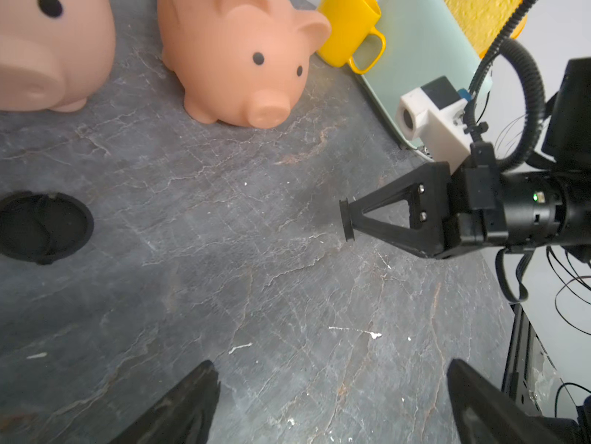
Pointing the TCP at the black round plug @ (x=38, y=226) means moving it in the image up.
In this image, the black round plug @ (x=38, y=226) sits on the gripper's left.
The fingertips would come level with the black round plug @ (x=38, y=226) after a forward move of 4.8 cm.
